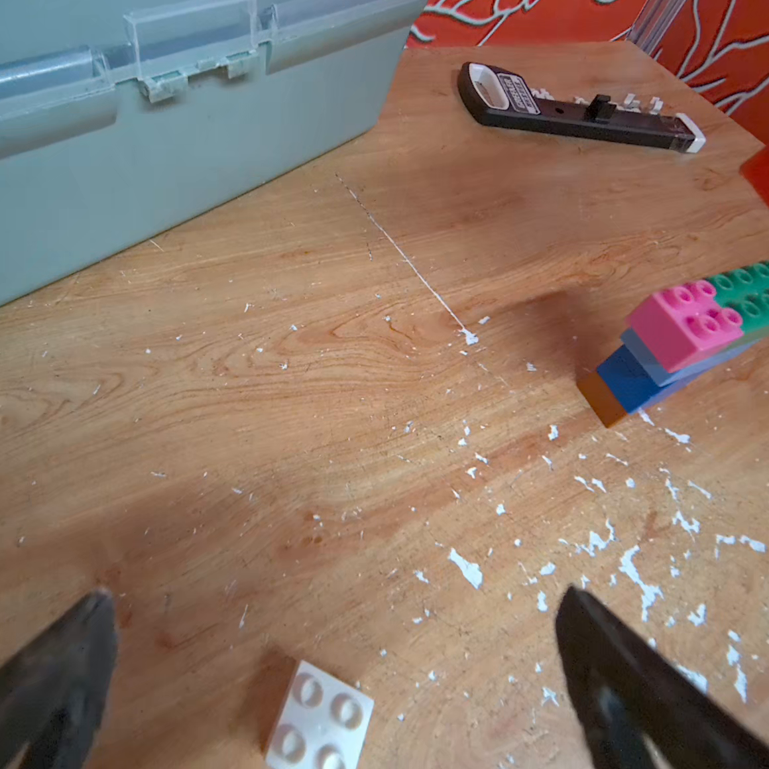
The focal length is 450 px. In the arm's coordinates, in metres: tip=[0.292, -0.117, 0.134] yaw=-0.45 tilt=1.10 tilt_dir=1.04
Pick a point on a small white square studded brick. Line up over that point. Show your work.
Small white square studded brick: pixel (320, 715)
Where the gripper would land: (287, 657)
Error right in the image ≈ 0.012 m
Error up in the image ≈ -0.019 m
Image right, in the arm's axes = (cos(yaw), sin(yaw)) = (cos(-0.45), sin(-0.45)) = (0.900, -0.435)
Image up, in the arm's axes = (-sin(yaw), cos(yaw)) = (0.435, 0.900)
Move = error right × image right + error up × image up = 0.012 × (0.900, -0.435) + (-0.019) × (0.435, 0.900) = (0.003, -0.022) m
New position = tip + move = (0.292, -0.117) + (0.003, -0.022) = (0.295, -0.139) m
Length of the move = √(0.003² + (-0.022)²) = 0.022 m
Already lined up (within 0.02 m)? 0.022 ≥ 0.02, so no
